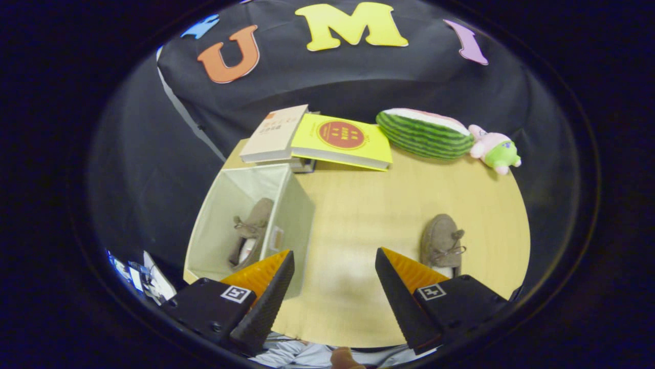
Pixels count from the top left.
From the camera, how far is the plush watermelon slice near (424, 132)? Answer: Approx. 35.5 cm.
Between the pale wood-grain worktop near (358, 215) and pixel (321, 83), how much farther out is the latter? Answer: Approx. 11.8 cm.
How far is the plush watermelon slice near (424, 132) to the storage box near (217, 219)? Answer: Approx. 56.4 cm.
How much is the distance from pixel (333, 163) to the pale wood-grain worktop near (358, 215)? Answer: Approx. 22.0 cm.
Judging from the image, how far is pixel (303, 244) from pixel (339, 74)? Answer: Approx. 63.2 cm.
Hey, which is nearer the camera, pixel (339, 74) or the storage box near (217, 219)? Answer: The storage box near (217, 219).
